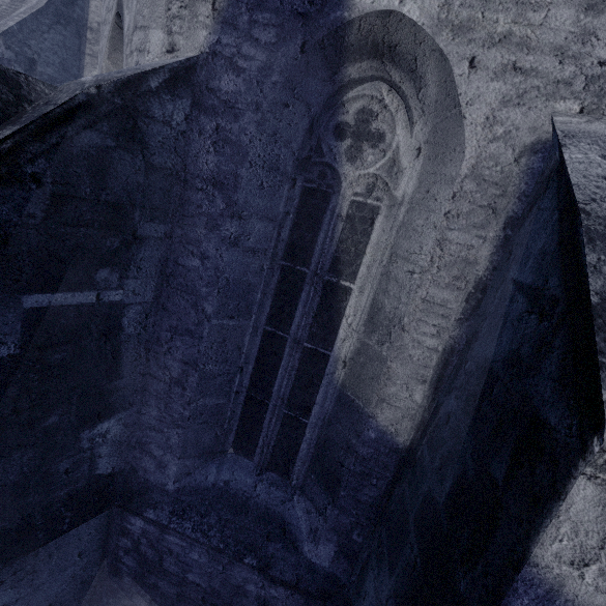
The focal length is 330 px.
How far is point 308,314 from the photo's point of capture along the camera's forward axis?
268 cm

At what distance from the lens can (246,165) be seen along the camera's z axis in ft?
7.39

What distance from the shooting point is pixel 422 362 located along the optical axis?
2.30 meters

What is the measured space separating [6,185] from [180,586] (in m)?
3.48

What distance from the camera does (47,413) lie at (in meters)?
2.29

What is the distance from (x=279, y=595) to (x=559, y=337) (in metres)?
2.98

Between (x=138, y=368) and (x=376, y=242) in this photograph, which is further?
(x=138, y=368)

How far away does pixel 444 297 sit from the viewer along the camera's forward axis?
2173 mm

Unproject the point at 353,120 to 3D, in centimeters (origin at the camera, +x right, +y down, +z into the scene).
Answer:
(36, -129, 232)

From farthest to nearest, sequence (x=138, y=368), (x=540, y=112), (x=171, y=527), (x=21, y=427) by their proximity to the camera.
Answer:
(x=171, y=527), (x=138, y=368), (x=21, y=427), (x=540, y=112)

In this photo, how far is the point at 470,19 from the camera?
182cm

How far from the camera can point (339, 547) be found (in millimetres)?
2789

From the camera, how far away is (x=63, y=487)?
2.63 metres

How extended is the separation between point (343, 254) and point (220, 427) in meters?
1.91

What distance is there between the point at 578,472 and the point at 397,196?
1.80 meters

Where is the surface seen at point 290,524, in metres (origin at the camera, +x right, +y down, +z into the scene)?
(-0.11, 1.93, 2.93)

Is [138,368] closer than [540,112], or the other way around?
[540,112]

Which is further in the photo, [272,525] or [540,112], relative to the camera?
[272,525]

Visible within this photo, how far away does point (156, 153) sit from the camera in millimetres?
2149

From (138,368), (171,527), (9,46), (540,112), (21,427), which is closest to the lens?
(540,112)

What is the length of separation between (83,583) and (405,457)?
3256mm

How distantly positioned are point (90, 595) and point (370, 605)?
112 inches

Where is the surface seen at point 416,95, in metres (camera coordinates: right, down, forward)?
(0.73, -1.34, 2.12)
